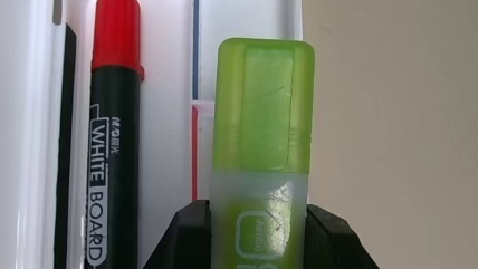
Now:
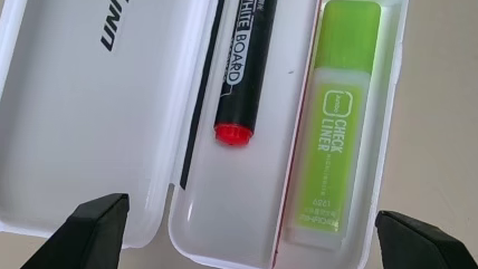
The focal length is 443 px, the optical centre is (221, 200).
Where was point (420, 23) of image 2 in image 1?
[321, 140]
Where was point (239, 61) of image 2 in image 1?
[99, 232]
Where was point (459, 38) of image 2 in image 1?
[371, 154]
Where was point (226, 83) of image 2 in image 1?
[87, 262]
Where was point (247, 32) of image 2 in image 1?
[103, 189]
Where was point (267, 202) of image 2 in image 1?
out of view
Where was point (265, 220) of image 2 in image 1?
out of view
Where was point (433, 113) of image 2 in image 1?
hidden
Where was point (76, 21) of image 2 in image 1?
out of view
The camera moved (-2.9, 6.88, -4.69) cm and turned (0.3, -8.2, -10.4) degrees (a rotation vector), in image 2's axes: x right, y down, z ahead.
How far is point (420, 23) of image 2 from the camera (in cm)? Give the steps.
In image 1: (321, 140)
Lens distortion: small
Corrected for the turn = (321, 140) rotated by (-0.3, 8.2, 10.4) degrees = (400, 165)
Shift in y = 165 - 23 = 142 px
Pixels from centre = 165 - 200 = -35 px
Depth = (focal length * move down - pixels from centre * move ahead) / shift = (443 * 6.88 - (-35) * (-4.69)) / 142 = (3047.84 - 164.15) / 142 = 2883.69 / 142 = 20.3 cm
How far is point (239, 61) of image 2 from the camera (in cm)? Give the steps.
In image 1: (99, 232)
Lens distortion: small
Corrected for the turn = (99, 232) rotated by (-0.3, 8.2, 10.4) degrees = (161, 217)
Shift in y = 217 - 61 = 156 px
Pixels from centre = 217 - 200 = 17 px
Depth = (focal length * move down - pixels from centre * move ahead) / shift = (443 * 6.88 - 17 * (-4.69)) / 156 = (3047.84 - (-79.73)) / 156 = 3127.57 / 156 = 20.0 cm
